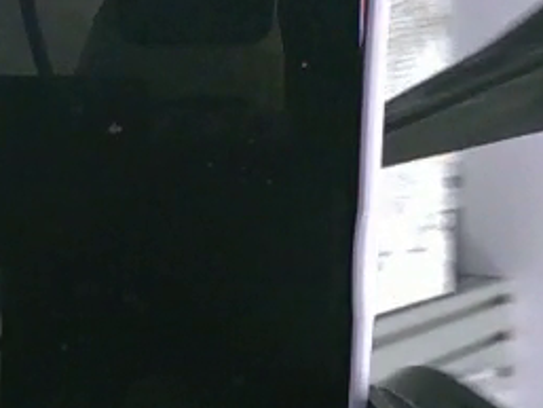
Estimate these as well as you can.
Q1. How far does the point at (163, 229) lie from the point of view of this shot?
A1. I'd estimate 0.130 m.

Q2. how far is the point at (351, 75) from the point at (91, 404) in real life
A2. About 0.062 m.

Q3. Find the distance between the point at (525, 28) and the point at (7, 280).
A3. About 0.118 m apart.

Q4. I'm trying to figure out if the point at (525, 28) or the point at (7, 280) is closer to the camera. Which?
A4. The point at (7, 280) is nearer.

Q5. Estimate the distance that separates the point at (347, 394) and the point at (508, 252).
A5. Just about 0.636 m.

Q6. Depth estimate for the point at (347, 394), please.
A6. About 0.140 m from the camera.

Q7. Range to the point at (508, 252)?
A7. The depth is 0.752 m.

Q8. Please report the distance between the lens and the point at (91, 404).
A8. It's 0.136 m away.

